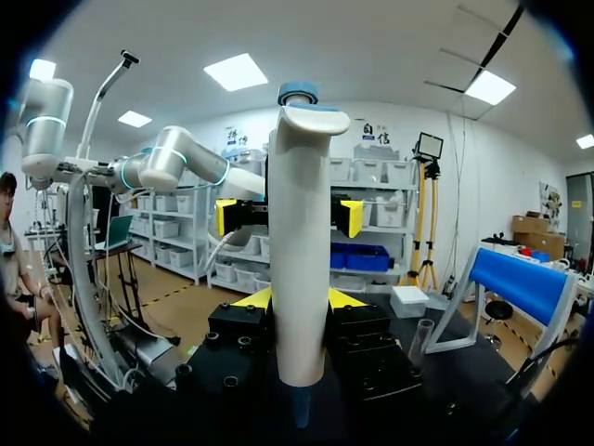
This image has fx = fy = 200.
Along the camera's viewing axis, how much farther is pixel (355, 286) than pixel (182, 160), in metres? 1.5 m
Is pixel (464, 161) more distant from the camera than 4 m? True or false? False
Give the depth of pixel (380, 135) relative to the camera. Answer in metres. 2.2 m
